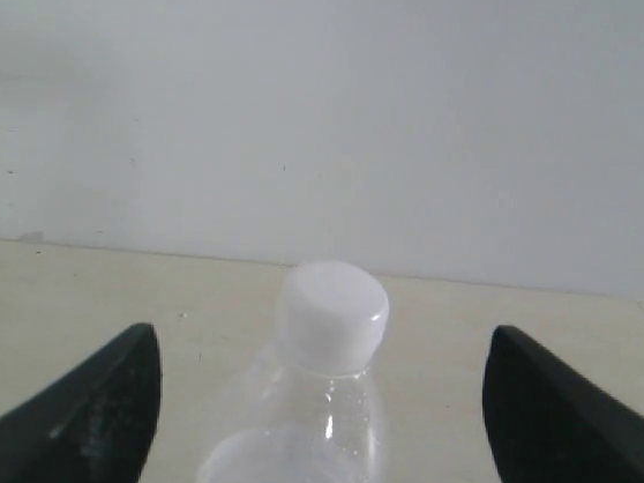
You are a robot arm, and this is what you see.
the white cap at <334, 314> left/right from fingers ... 2 millimeters to the right
the white cap at <334, 314> ahead of fingertips along the gripper's axis ... 34 millimeters
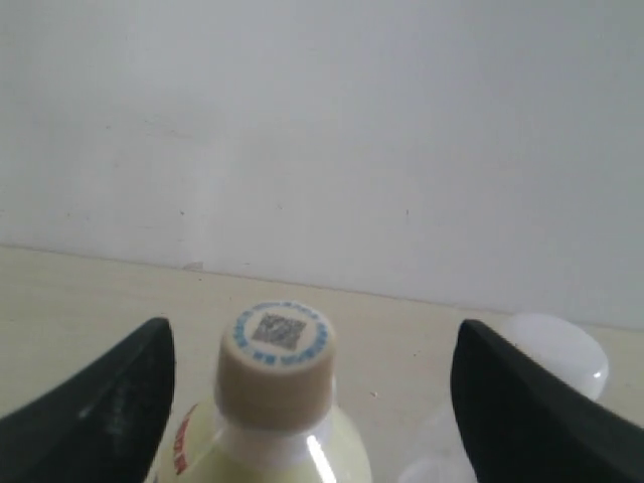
the rounded white cap at <558, 352> left/right from fingers ... 72 millimeters to the right
the rounded white cap at <558, 352> ahead of fingertips along the gripper's axis ... 24 millimeters
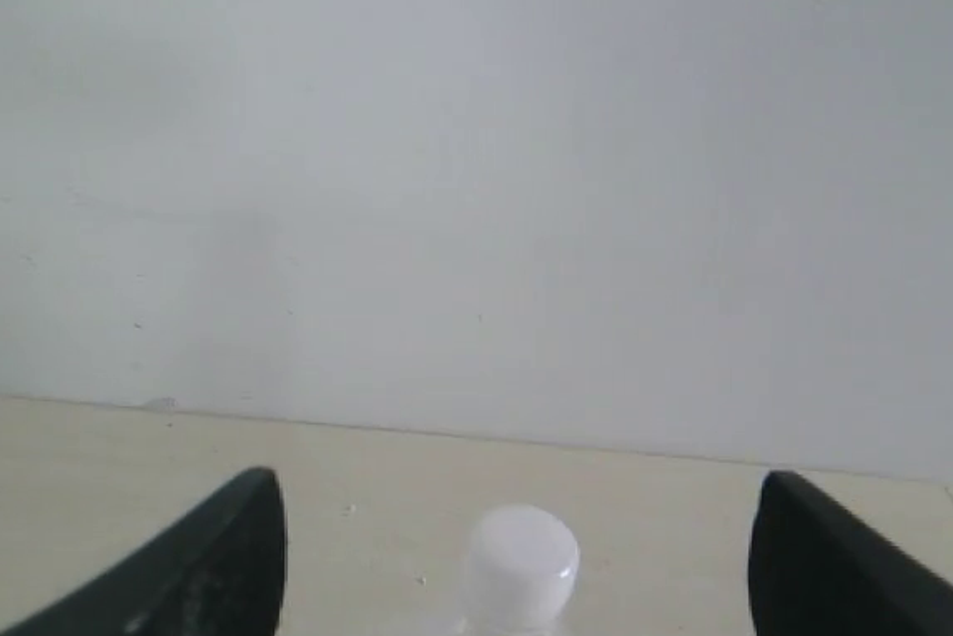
the white cap at <523, 561> ahead of fingertips along the gripper's axis ... 85 millimeters
